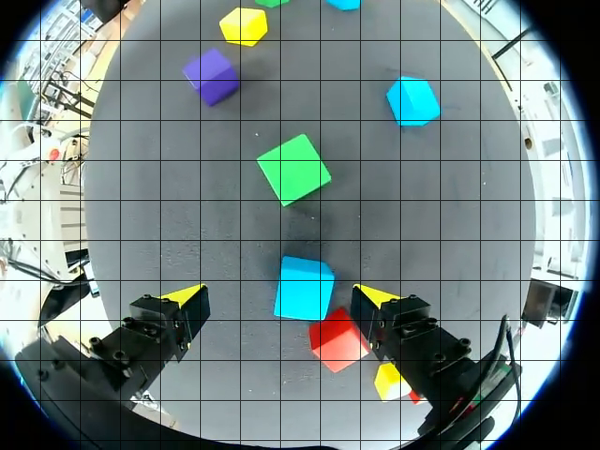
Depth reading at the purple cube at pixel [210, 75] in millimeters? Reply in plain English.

The purple cube at pixel [210, 75] has a depth from the camera of 102 millimeters.

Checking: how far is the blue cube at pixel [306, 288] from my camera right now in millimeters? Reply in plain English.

Seen from the camera, the blue cube at pixel [306, 288] lies at a depth of 99 millimeters.

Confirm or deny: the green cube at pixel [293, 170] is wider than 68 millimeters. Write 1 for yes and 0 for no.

0

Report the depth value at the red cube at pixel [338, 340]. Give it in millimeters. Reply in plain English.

The camera is separated from the red cube at pixel [338, 340] by 100 millimeters.

